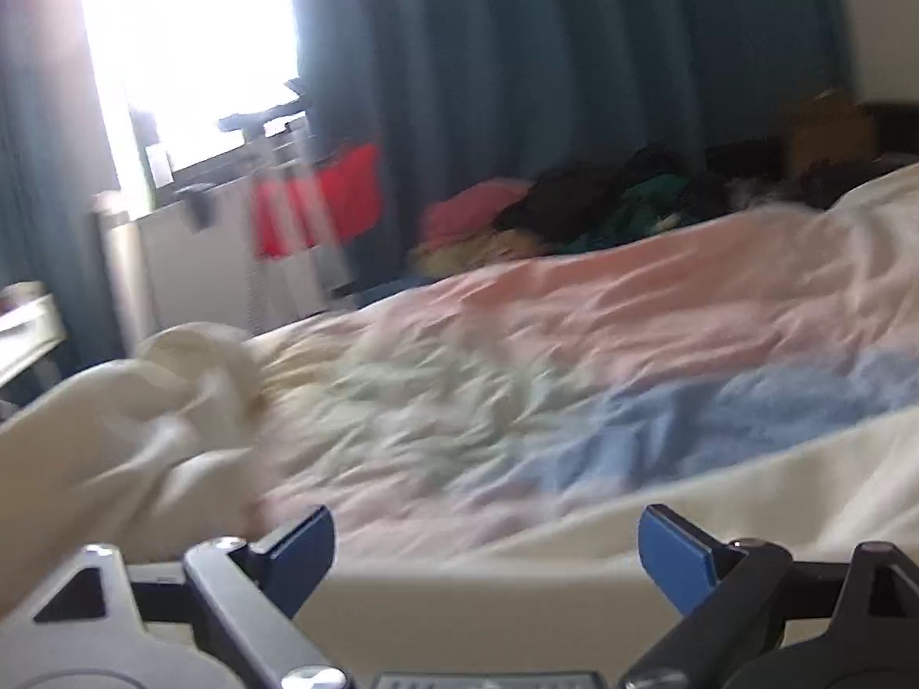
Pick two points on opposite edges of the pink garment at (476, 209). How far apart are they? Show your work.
True size ≈ 32.2 cm
Edge pixels: (420, 235), (530, 185)
Apparent size = √((530 - 420)² + (235 - 185)²) = 121 px
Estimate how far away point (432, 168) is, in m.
1.562
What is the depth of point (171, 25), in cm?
145.9
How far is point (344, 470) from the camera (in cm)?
41.7
